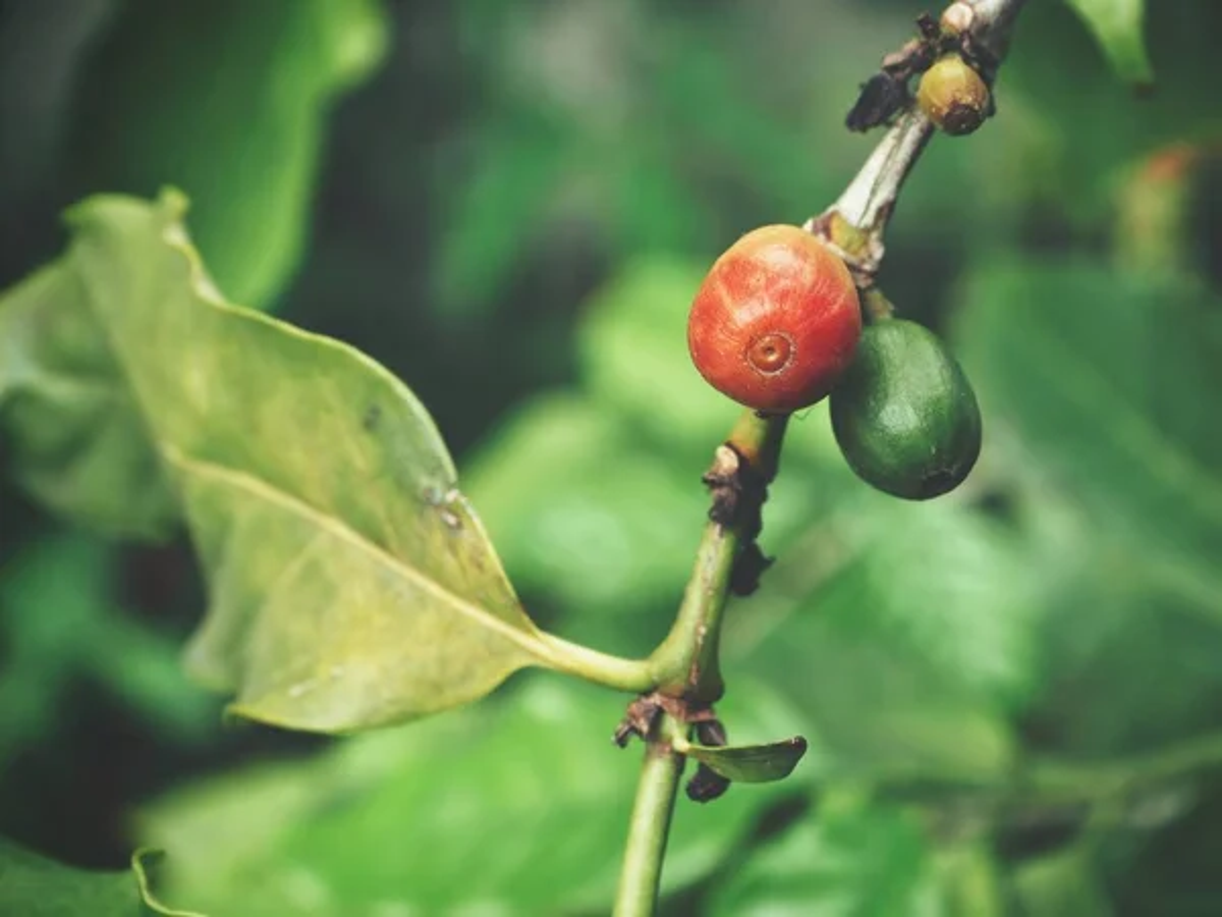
Operator: teleop here, will the coffee cherry at column 774, row 320 fit between the pads at 3 cm open? True or false?
Robot: true
Operator: Grasp planning: width of the green coffee cherry at column 907, row 412? Round it.
Robot: 1 cm
